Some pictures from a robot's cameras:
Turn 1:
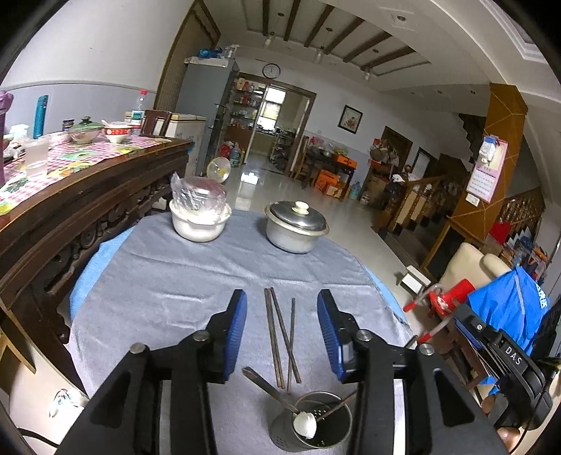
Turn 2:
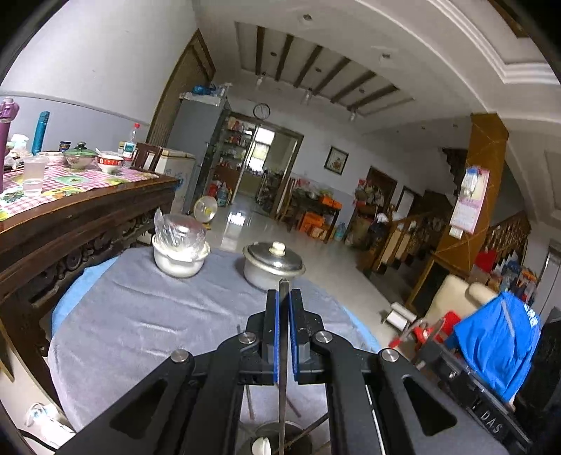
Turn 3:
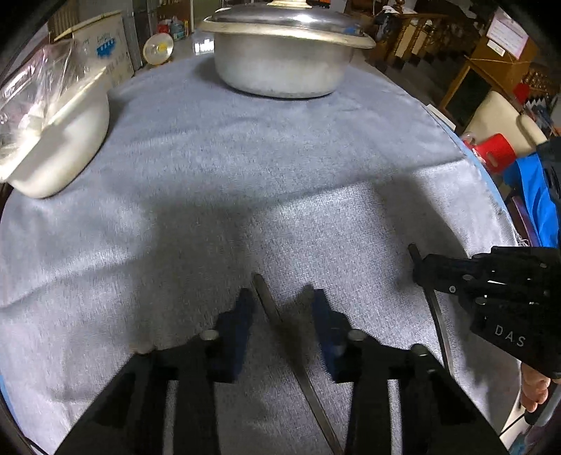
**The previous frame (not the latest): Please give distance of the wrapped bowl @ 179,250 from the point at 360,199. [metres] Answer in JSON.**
{"estimate_m": 5.18}

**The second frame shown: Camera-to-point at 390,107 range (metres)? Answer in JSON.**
{"estimate_m": 2.75}

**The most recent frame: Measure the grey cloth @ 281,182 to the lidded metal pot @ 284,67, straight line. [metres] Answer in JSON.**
{"estimate_m": 0.13}

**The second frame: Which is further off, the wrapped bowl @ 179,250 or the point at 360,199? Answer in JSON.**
{"estimate": "point at 360,199"}

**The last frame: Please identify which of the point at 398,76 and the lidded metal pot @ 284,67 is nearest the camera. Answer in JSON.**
{"estimate": "lidded metal pot @ 284,67"}

